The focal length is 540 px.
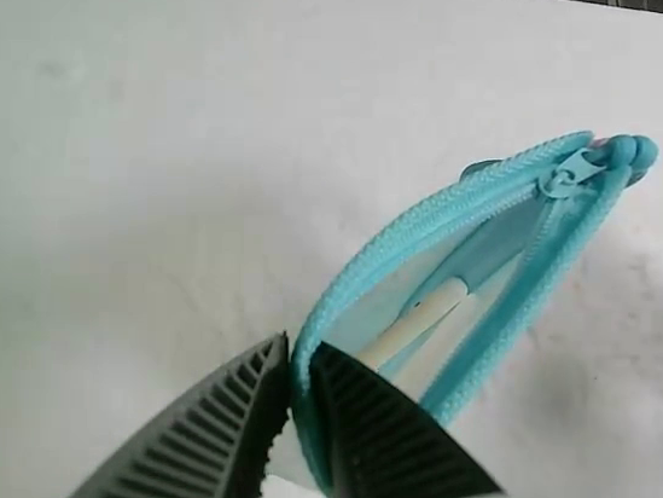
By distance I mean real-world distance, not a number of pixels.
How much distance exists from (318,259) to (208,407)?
0.811 ft

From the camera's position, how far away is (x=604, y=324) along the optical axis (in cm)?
34.6

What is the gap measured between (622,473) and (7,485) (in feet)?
1.127

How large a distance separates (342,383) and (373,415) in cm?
1.3

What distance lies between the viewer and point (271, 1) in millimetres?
436

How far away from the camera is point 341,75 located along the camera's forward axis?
16.19 inches

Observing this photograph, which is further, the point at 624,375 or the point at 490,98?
the point at 490,98

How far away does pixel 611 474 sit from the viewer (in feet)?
1.032

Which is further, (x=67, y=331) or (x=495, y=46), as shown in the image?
(x=495, y=46)

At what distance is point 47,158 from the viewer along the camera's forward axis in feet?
1.236

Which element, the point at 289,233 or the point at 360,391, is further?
the point at 289,233

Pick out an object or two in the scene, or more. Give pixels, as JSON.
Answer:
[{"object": "pale stick", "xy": [418, 320]}, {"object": "zip slider", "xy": [574, 171]}]

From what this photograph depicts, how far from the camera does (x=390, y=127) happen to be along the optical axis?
39.5 cm

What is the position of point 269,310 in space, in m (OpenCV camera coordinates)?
(-0.039, 0.038, 0.342)

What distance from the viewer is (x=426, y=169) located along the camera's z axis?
38.3 cm

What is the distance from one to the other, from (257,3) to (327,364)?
38.5 cm

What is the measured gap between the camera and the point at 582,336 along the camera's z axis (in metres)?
0.343

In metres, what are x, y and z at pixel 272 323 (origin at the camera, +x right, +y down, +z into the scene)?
(-0.037, 0.046, 0.339)
